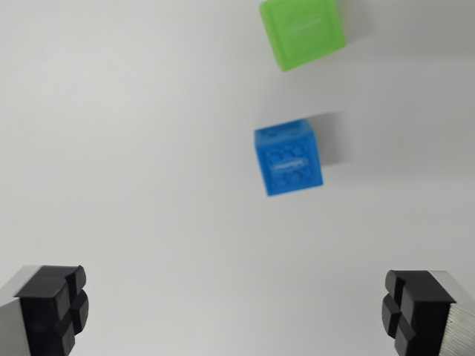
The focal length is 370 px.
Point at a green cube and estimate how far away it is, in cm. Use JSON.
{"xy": [304, 29], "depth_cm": 29.6}
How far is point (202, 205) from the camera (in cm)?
41.4
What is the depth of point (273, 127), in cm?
37.5
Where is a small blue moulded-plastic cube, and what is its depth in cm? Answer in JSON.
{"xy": [286, 146], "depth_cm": 33.6}
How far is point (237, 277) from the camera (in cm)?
44.9
